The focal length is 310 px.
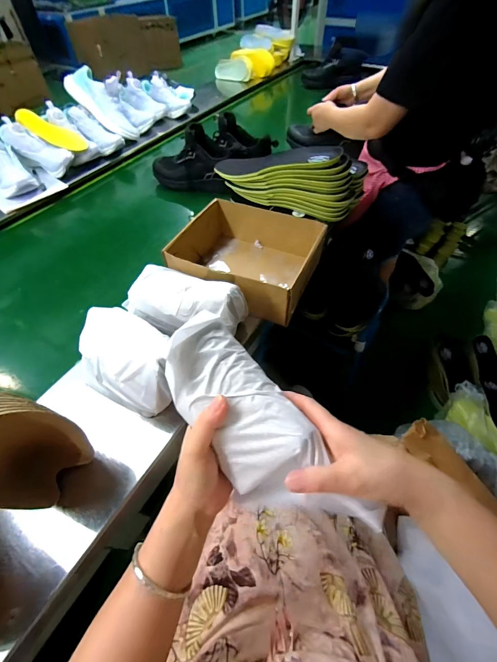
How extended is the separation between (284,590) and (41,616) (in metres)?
0.306

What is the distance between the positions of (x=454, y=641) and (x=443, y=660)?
42 mm

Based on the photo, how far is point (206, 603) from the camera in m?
0.413

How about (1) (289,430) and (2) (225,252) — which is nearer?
(1) (289,430)

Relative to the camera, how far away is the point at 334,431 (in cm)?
28.6

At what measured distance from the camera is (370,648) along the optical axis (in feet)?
1.200

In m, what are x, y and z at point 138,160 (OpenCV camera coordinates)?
(-0.399, -0.619, 1.105)

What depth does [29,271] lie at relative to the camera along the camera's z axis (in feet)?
2.239

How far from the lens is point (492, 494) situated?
66.4cm

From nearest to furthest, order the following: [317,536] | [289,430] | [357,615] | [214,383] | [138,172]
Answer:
1. [289,430]
2. [214,383]
3. [357,615]
4. [317,536]
5. [138,172]

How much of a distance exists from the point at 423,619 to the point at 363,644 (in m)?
0.360

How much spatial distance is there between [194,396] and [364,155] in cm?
88.1

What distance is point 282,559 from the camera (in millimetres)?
465

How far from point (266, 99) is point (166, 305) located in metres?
1.470

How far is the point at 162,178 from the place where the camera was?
92.3 centimetres

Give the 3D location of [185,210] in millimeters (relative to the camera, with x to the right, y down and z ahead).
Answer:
(-176, -335, 850)

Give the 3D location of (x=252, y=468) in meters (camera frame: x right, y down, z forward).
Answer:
(0.004, 0.131, 0.292)

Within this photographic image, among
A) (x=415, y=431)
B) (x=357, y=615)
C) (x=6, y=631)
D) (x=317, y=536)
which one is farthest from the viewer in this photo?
(x=415, y=431)

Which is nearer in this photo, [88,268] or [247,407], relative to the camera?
[247,407]

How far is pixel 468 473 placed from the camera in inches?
25.28

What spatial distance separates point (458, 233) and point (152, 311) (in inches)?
63.48

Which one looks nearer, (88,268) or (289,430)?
(289,430)

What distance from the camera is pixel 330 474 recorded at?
0.254 metres
